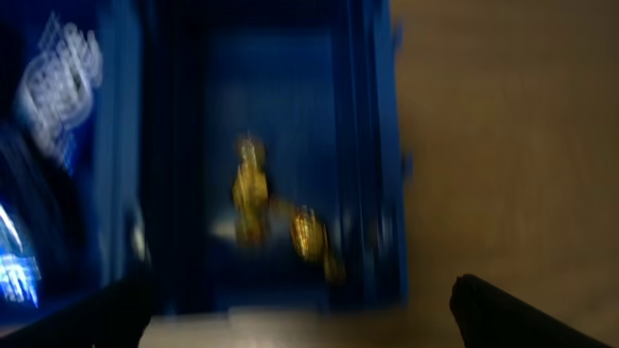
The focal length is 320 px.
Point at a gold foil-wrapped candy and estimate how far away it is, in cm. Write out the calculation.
Position in the image: (250, 189)
Opposite edges: (250, 139), (250, 245)
Size in the image = 245 - 139 = 106 px
Physical size ≈ 6.1 cm
Distance = focal length · physical size / size in the image = 320 · 6.1 / 106 = 18.4 cm
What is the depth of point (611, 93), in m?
0.224
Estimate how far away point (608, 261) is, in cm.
20.7
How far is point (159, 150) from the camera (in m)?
0.123
